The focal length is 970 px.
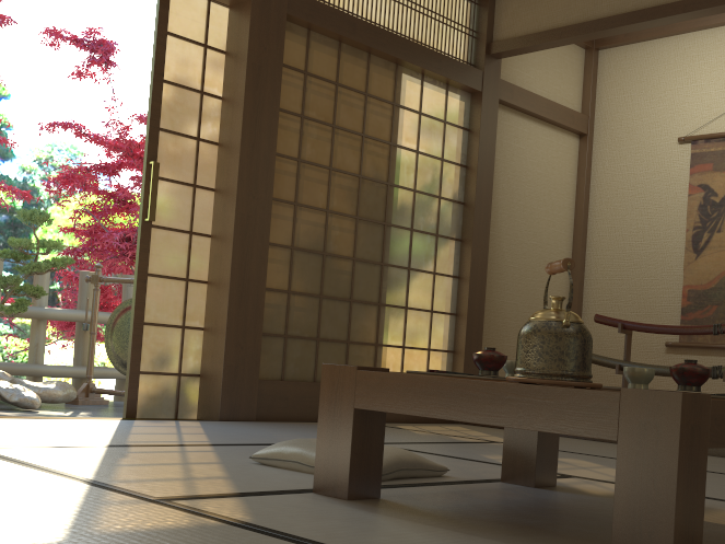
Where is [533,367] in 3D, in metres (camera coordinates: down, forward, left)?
(0.22, 2.24, -0.39)

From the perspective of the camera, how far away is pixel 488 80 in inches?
263

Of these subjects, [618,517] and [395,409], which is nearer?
[618,517]

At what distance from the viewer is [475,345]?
6.57 metres

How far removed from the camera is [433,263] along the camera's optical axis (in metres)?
6.40

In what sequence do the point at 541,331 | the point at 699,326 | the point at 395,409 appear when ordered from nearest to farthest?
the point at 541,331, the point at 395,409, the point at 699,326

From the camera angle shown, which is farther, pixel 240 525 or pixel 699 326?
pixel 699 326

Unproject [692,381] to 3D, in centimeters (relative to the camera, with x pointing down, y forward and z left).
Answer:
(28, 249, -82)

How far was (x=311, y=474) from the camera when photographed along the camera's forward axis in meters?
2.99

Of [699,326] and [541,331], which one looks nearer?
[541,331]

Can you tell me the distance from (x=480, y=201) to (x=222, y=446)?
11.3 ft

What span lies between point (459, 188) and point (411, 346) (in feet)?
3.76

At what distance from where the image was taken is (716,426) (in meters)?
2.05

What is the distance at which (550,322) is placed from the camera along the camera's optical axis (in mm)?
2254

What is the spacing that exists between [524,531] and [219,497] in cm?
74

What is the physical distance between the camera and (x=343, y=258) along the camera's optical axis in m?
5.78

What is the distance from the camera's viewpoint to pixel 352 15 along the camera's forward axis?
5.73 m

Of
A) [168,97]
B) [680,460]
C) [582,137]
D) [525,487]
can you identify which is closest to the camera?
[680,460]

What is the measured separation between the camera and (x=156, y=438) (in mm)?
3738

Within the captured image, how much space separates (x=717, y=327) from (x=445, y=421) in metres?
1.76

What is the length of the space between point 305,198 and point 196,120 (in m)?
0.80

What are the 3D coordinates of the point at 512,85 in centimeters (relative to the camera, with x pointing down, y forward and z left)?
(-129, 690, -103)

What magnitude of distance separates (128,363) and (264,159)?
1.31 metres
